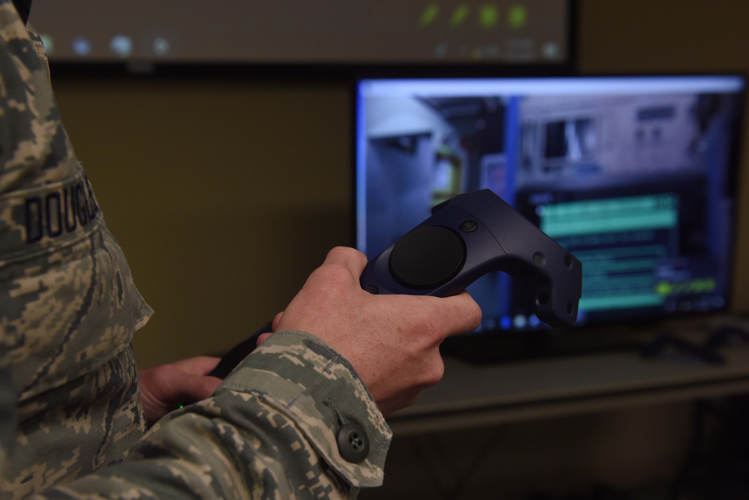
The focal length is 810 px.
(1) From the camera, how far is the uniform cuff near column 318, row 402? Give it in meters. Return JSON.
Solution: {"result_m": 0.408}
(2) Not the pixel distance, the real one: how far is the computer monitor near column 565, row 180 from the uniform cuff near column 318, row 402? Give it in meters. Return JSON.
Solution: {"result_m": 0.664}
